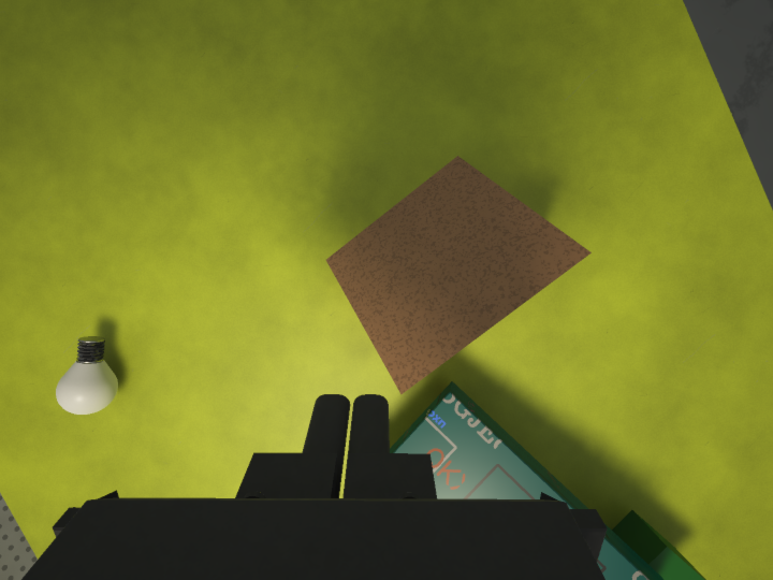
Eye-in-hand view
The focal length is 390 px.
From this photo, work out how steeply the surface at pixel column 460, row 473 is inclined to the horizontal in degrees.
13

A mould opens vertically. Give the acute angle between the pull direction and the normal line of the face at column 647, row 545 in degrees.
90

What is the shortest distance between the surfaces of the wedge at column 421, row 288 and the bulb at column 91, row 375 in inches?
5.8

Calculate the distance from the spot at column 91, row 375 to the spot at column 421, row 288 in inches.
8.1

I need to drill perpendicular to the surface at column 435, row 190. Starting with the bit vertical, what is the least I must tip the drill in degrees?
44

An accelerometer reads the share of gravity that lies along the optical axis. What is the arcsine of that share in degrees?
86

